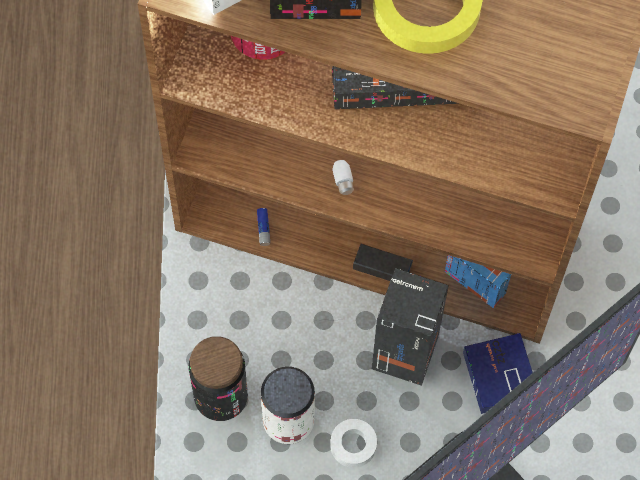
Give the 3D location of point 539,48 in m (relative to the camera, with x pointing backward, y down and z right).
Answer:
(-1.881, -0.197, 0.225)

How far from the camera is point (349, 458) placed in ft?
7.590

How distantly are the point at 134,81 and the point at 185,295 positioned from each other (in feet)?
4.124

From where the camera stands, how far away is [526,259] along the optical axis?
87.29 inches

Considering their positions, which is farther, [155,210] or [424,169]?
[155,210]

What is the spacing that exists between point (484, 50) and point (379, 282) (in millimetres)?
599

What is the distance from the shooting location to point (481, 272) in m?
2.344

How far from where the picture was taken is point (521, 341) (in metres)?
2.367

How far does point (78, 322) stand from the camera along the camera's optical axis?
340.4cm

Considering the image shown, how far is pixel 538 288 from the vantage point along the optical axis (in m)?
2.415

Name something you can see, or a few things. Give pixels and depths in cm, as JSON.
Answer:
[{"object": "block", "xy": [379, 262], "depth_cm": 240.2}]

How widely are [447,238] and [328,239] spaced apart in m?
0.256

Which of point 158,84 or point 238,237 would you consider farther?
point 238,237

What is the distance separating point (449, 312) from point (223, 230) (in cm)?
32.0

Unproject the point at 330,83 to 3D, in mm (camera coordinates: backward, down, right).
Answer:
(-2085, -178, 12)

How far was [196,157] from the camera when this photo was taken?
7.435 ft

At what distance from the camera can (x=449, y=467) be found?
6.266ft
